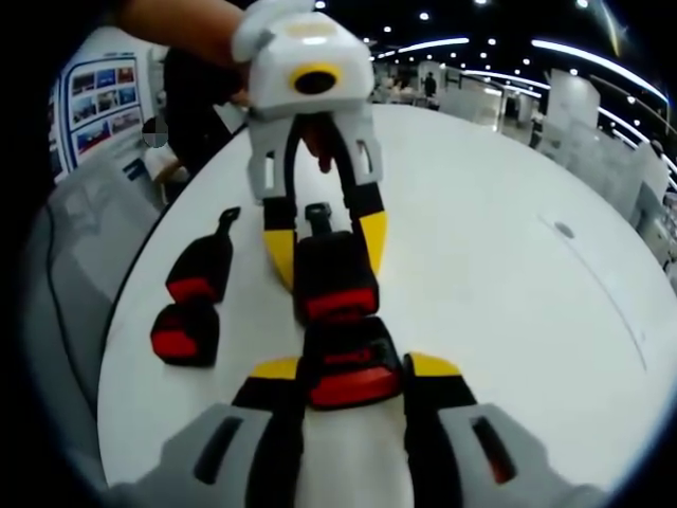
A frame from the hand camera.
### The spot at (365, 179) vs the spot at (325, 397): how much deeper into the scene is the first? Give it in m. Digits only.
0.057

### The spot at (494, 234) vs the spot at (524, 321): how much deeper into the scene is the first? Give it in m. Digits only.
0.078

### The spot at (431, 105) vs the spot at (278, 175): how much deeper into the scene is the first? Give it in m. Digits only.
3.567

